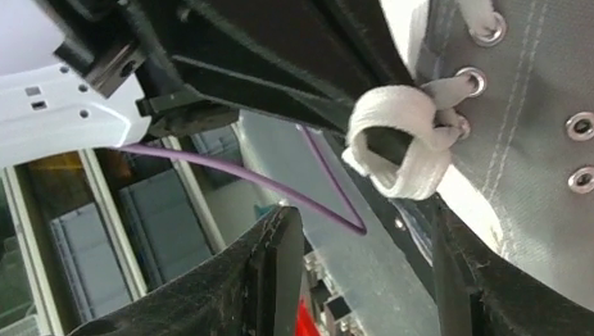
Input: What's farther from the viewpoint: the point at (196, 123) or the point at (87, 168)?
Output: the point at (87, 168)
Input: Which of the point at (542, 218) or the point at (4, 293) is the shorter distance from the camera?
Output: the point at (542, 218)
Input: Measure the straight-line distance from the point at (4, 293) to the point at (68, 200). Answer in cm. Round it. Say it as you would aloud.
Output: forty-two centimetres
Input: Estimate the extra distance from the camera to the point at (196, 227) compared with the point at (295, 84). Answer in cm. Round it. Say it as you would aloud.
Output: two hundred sixteen centimetres
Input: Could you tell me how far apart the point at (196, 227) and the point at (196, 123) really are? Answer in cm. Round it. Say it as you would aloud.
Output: one hundred ninety centimetres
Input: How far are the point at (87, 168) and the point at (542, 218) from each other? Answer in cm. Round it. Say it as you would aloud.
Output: two hundred fifty-three centimetres
